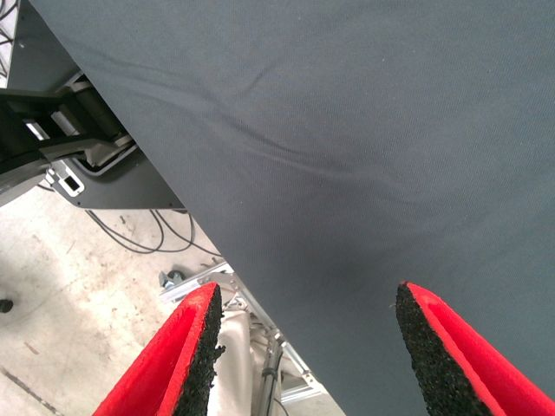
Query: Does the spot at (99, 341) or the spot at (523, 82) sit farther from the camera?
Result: The spot at (99, 341)
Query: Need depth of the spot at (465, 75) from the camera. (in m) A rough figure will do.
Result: 0.18m
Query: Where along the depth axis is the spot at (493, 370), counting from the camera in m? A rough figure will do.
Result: 0.06m
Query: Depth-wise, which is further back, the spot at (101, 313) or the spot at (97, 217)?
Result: The spot at (101, 313)
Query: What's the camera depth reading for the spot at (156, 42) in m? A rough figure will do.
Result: 0.19m
